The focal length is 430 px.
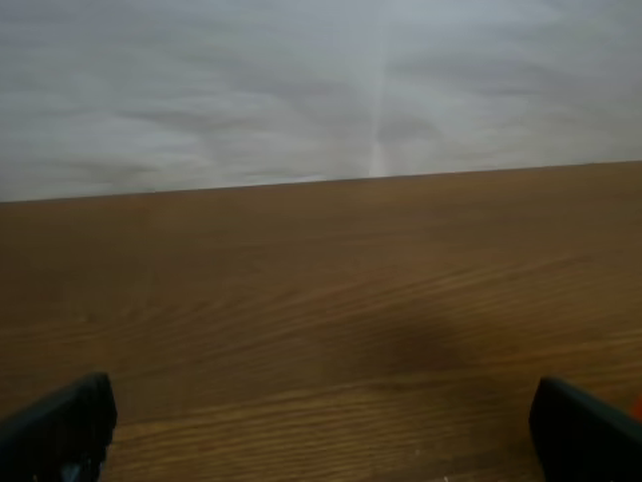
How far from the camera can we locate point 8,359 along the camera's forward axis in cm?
33.2

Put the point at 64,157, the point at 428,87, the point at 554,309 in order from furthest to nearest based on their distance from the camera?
the point at 428,87 > the point at 64,157 > the point at 554,309

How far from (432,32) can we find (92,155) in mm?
488

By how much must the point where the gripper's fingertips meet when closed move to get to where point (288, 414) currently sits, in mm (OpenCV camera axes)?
(-22, 85, 204)

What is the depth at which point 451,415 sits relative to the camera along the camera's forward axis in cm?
30.5

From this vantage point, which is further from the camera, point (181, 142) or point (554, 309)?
point (181, 142)

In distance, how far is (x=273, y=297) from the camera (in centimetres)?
41.3

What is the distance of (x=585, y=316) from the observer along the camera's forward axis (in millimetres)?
407

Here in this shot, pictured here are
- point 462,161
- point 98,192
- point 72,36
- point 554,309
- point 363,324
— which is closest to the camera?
point 363,324

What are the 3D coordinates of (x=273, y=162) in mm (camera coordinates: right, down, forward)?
(-70, -115, 638)

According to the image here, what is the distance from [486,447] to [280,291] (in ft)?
0.73

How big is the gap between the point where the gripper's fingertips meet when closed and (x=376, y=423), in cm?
22.3

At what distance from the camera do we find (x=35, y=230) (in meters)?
0.51

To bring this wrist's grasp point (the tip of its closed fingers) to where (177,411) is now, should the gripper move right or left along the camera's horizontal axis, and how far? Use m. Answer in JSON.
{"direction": "left", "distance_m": 0.099}

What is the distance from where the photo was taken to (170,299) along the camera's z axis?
0.41 meters

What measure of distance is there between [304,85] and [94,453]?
563mm

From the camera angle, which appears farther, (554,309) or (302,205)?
(302,205)

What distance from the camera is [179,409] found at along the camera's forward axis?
0.30m

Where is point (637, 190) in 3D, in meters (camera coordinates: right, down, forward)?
(0.499, -0.079, 0.683)

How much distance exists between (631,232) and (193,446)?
1.904ft

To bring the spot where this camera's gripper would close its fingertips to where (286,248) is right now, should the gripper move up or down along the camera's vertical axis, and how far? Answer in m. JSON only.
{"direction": "up", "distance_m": 0.028}

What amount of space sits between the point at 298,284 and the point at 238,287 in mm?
59

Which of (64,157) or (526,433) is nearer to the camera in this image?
(526,433)

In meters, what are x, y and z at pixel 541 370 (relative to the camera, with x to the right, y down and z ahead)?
(0.176, 0.103, 0.346)

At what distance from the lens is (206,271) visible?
44.8 centimetres

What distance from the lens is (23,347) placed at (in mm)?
344

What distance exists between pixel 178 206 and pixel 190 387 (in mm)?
314
